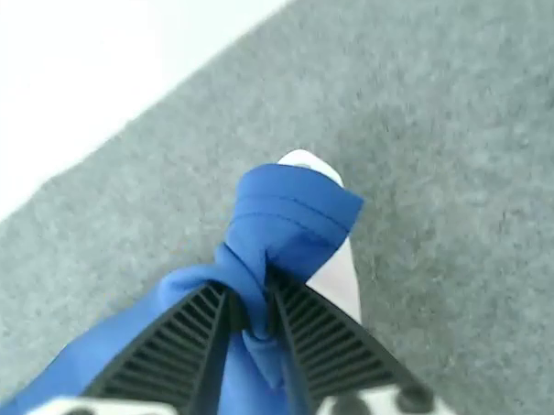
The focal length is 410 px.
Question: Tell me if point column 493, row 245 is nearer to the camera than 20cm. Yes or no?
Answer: No

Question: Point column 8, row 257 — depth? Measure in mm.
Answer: Estimated at 428mm.

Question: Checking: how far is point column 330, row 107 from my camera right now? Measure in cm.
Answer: It's 38.0cm away.

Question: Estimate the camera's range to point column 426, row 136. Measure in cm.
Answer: Close to 34.2cm.

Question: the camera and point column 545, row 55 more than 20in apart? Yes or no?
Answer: No

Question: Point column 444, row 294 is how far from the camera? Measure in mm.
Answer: It's roughly 295mm from the lens.

